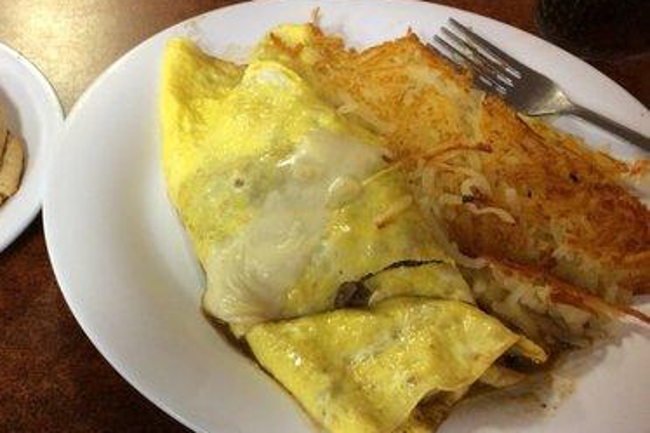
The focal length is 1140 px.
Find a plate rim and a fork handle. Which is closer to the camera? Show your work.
Plate rim: pixel (193, 425), depth: about 37.1 cm
Fork handle: pixel (609, 126), depth: about 45.3 cm
Depths: 37.1 < 45.3
Closer to the camera: plate rim
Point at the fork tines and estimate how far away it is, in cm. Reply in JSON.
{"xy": [478, 58], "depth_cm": 49.0}
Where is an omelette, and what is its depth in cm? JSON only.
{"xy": [322, 254], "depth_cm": 41.2}
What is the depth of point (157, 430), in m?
0.41
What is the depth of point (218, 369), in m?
0.39
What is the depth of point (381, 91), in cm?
47.9
